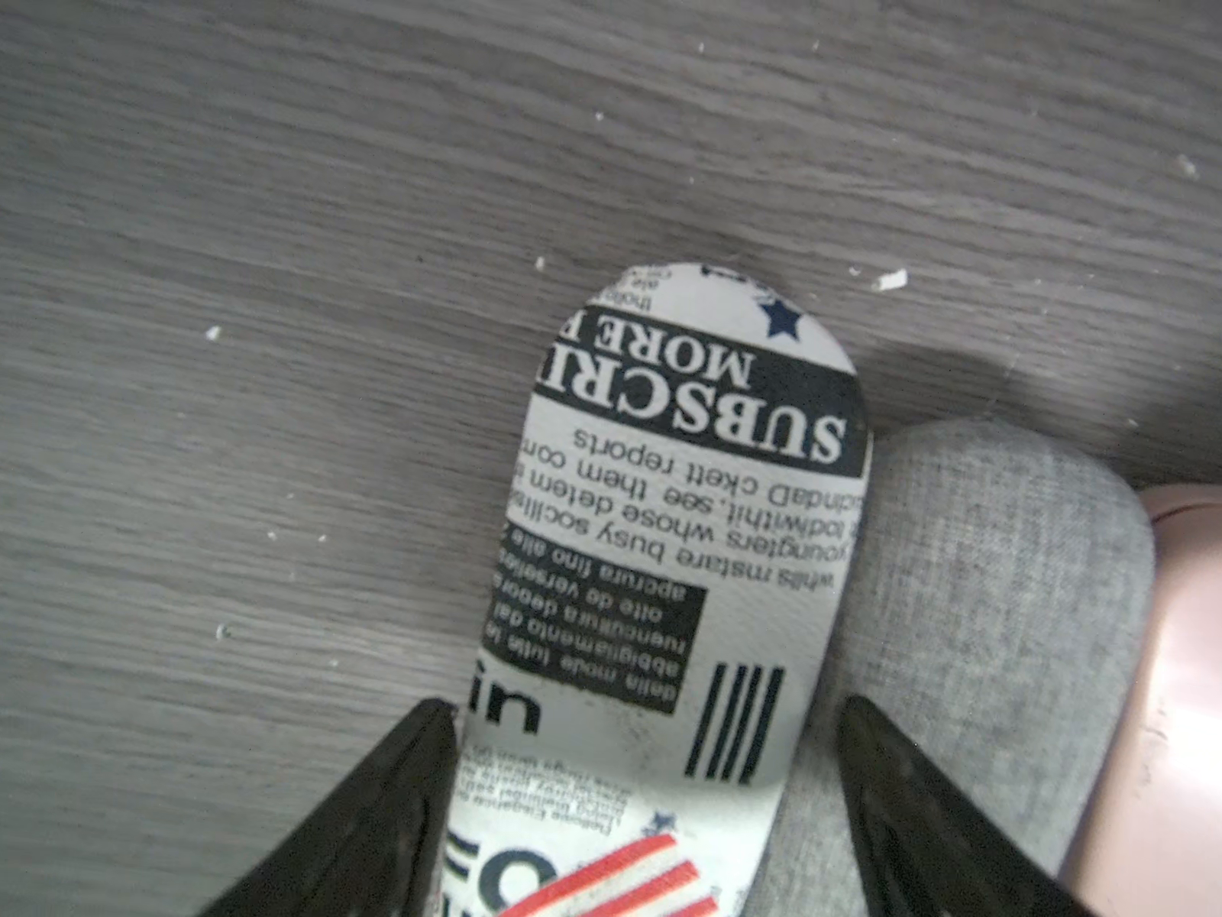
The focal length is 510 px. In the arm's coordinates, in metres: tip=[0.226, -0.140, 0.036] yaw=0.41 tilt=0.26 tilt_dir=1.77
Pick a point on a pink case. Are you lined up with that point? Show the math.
Pink case: at (1217, 826)
Going straight down, the gripper lands at: (632, 731)
Offset right in the image ≈ 0.108 m
Offset up in the image ≈ -0.017 m
Image right, in the arm's axes = (cos(yaw), sin(yaw)) = (cos(0.41), sin(0.41)) = (0.917, 0.399)
Image up, in the arm's axes = (-sin(yaw), cos(yaw)) = (-0.399, 0.917)
Move = offset right × image right + offset up × image up = 0.108 × (0.917, 0.399) + (-0.017) × (-0.399, 0.917) = (0.106, 0.028) m
Target = tip + move = (0.226, -0.140) + (0.106, 0.028) = (0.332, -0.112) m
Length of the move = √(0.106² + 0.028²) = 0.110 m
Lined up (within 0.02 m)? 0.110 ≥ 0.02, so no
